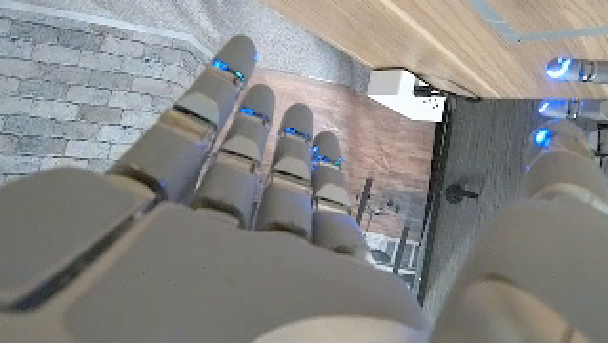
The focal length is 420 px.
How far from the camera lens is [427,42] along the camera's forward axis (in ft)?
1.741

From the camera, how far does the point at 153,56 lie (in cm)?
51.6

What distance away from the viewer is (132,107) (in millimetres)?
513

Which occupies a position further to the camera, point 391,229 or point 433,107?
point 391,229

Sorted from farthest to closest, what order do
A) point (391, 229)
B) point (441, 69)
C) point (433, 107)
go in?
point (391, 229) > point (433, 107) > point (441, 69)

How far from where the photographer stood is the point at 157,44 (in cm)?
51.6

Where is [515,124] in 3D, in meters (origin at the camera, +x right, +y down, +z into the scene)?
(0.951, -0.194, 1.766)

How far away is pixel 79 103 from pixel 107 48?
6.2cm

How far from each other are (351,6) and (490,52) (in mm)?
188

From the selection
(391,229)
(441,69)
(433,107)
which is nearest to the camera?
(441,69)

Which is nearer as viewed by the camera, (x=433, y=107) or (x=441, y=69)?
(x=441, y=69)

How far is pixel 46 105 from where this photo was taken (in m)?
0.458

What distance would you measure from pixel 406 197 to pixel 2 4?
2.321ft

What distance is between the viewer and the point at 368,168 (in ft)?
2.631

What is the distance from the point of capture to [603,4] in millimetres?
344

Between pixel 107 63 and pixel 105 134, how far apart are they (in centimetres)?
7.1

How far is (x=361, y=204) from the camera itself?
80.0 centimetres

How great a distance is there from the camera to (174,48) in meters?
0.530

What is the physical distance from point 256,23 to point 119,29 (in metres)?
0.176

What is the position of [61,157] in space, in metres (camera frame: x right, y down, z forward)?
(-0.243, -0.017, 0.476)

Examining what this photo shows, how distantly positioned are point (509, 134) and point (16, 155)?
1.790 metres

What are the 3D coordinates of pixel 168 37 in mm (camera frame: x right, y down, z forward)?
(-157, -150, 521)
